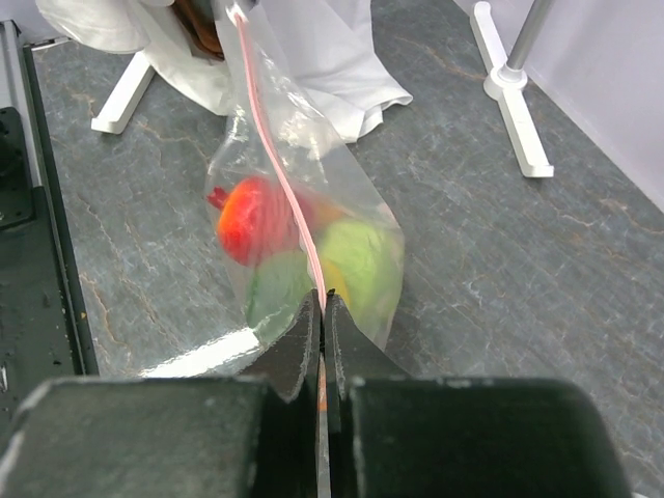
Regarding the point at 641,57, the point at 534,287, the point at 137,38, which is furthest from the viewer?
the point at 641,57

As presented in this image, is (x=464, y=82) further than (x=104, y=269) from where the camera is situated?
Yes

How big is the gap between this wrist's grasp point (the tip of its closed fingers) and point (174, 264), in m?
0.36

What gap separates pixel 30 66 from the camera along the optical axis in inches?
24.06

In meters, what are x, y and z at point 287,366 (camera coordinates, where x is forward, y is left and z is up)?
(0.084, 0.009, -0.024)

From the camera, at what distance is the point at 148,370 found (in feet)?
1.34

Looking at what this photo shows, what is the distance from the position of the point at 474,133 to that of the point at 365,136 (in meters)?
0.16

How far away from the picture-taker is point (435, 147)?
1.858ft

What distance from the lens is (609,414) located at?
0.41 metres

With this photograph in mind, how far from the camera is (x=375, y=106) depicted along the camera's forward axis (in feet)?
1.90

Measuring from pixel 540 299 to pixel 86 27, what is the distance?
1.771 ft

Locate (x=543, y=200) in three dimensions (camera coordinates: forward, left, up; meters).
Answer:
(0.533, -0.282, 0.065)

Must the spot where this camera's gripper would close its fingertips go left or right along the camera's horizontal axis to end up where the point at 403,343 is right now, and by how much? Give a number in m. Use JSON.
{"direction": "right", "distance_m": 0.080}

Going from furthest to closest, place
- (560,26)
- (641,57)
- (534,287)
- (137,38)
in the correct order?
1. (560,26)
2. (641,57)
3. (534,287)
4. (137,38)

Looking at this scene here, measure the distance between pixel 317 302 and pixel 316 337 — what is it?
0.103 ft

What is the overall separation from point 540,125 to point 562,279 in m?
0.25

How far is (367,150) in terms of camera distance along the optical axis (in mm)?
559

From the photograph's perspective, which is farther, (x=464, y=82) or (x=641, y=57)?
(x=464, y=82)

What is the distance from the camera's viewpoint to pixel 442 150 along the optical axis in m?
0.56

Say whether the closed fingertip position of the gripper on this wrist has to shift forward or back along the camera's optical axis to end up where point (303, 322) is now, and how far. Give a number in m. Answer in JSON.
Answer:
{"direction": "back", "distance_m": 0.033}

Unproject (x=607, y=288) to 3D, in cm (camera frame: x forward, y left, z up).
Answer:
(47.7, -32.9, -4.6)

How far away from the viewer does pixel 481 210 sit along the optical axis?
1.710ft

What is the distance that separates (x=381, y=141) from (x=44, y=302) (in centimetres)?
45.6

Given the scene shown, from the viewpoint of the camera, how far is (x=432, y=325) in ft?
1.46

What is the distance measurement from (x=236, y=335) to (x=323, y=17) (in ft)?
1.37

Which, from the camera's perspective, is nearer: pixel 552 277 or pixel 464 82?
pixel 552 277

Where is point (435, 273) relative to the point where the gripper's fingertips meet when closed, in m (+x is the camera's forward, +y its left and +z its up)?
(0.327, -0.125, -0.007)
